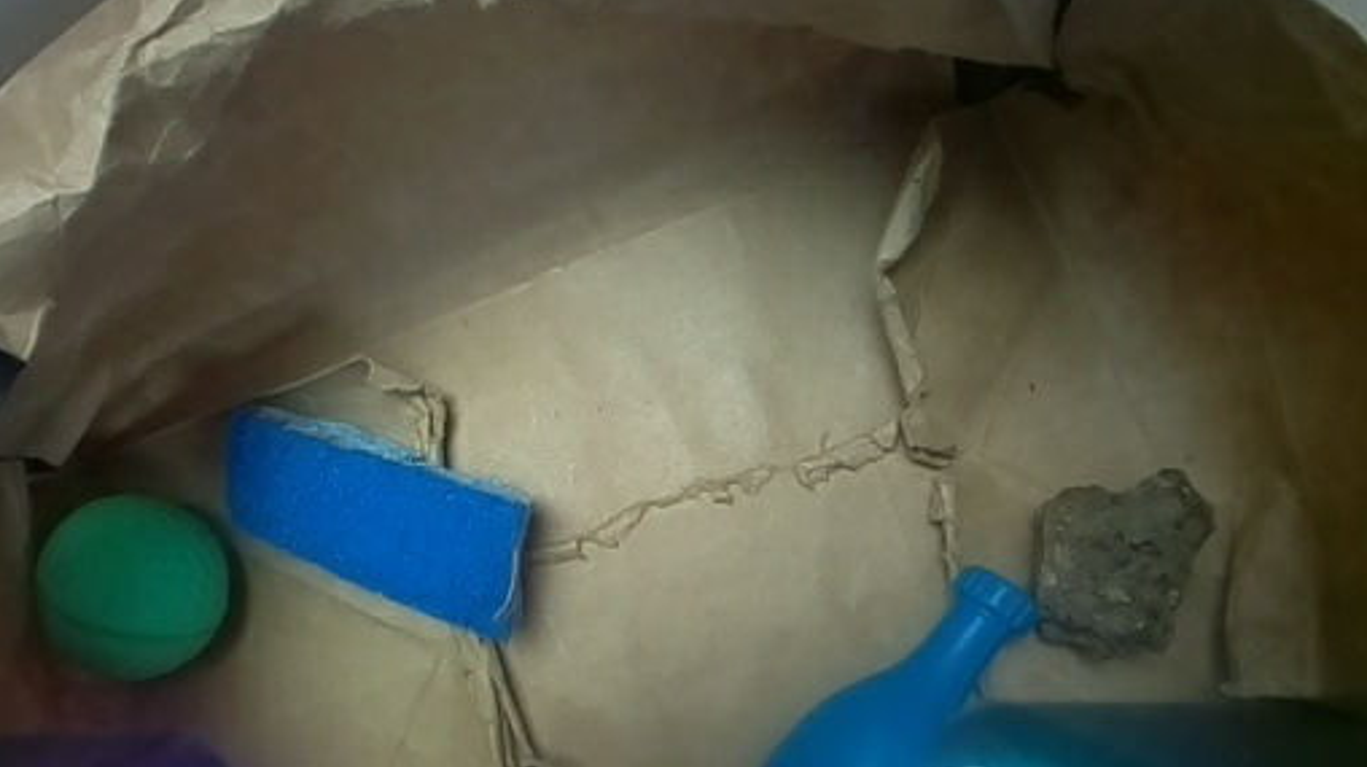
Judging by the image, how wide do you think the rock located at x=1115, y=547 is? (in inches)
Approximately 1.1 in.

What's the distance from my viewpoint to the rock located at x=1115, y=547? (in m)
Approximately 0.171 m.

